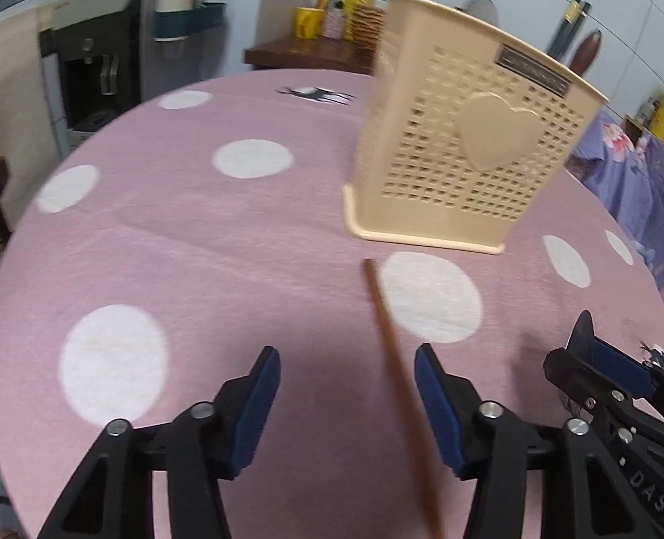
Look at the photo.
**Can you measure the surface at (219, 459) to the thin brown chopstick @ (398, 377)? Give it in inches.**
4.2 inches.

**Can you measure the surface at (440, 329) to the surface at (342, 95)? Give it in inches.**
14.5 inches.

**Can you measure the surface at (459, 99) to the surface at (192, 129)? Give it in inches.**
10.4 inches.

